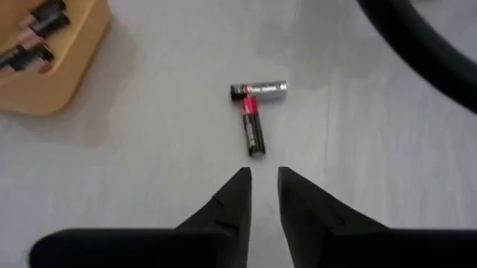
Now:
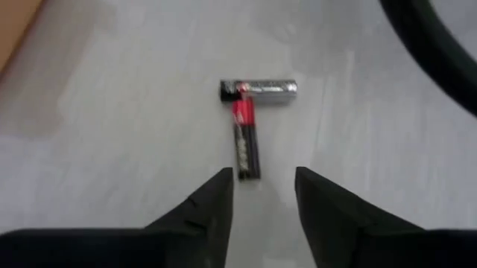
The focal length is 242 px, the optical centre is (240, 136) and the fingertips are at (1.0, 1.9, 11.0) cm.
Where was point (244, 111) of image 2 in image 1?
[250, 105]
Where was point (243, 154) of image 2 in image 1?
[251, 135]
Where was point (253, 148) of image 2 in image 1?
[258, 130]
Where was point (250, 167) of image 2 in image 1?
[257, 143]
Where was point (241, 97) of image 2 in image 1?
[247, 96]
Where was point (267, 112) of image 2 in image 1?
[266, 106]
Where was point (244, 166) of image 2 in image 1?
[252, 142]
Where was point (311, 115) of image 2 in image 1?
[300, 107]
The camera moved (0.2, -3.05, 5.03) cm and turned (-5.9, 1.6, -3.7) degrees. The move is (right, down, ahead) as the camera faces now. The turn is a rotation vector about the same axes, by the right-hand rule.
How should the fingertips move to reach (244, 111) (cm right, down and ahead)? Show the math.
In image 1: (250, 105)
Lens distortion: small
With the camera's turn undone = (250, 105) rotated by (5.9, -1.6, 3.7) degrees = (246, 80)
Shift in y = 80 - 111 = -31 px
Pixels from centre = 80 - 136 = -56 px
Depth = (focal length * move down - pixels from centre * move ahead) / shift = (242 * (-3.05) - (-56) * 5.03) / (-31) = (-738.1 - (-281.68)) / (-31) = -456.42 / (-31) = 14.7 cm
Right of the camera = (x - centre x) * depth / focal length = (244 - 240) * 14.7 / 242 = 0.2 cm
Down from the camera = (y - centre y) * depth / focal length = (111 - 136) * 14.7 / 242 = -1.5 cm
Offset = (right, down, depth) - fingertips = (0.2, -1.5, 14.7) - (1.0, 1.9, 11.0) = (-0.8, -3.4, 3.7) cm
Between the fingers? no
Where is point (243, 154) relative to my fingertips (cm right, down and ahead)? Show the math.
In image 1: (251, 135)
Lens distortion: small
With the camera's turn undone = (251, 135) rotated by (5.9, -1.6, 3.7) degrees = (245, 111)
Shift in y = 111 - 154 = -43 px
Pixels from centre = 111 - 136 = -25 px
Depth = (focal length * move down - pixels from centre * move ahead) / shift = (242 * (-3.05) - (-25) * 5.03) / (-43) = (-738.1 - (-125.75)) / (-43) = -612.35 / (-43) = 14.2 cm
Right of the camera = (x - centre x) * depth / focal length = (243 - 240) * 14.2 / 242 = 0.2 cm
Down from the camera = (y - centre y) * depth / focal length = (154 - 136) * 14.2 / 242 = 1.1 cm
Offset = (right, down, depth) - fingertips = (0.2, 1.1, 14.2) - (1.0, 1.9, 11.0) = (-0.8, -0.8, 3.2) cm
Between the fingers? no
